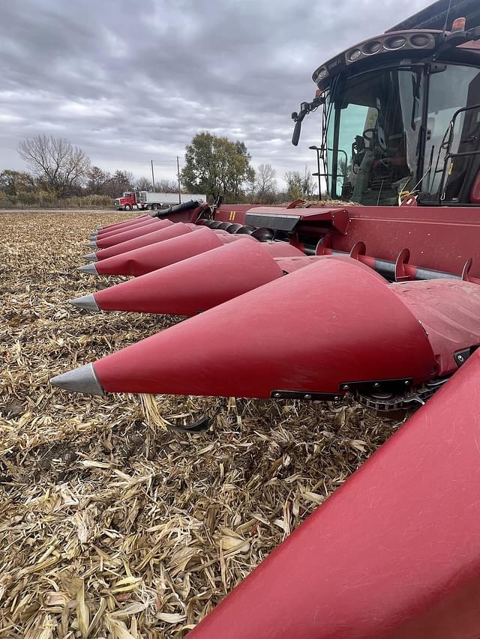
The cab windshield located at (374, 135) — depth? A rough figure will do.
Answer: About 16 ft.
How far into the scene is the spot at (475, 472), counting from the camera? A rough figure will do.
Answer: 4 ft, roughly.
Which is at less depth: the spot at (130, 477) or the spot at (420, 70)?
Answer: That's the spot at (130, 477).
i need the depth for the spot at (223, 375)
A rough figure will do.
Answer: Roughly 6 ft.
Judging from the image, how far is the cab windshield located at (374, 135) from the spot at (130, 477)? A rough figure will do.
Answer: I get 15 ft.
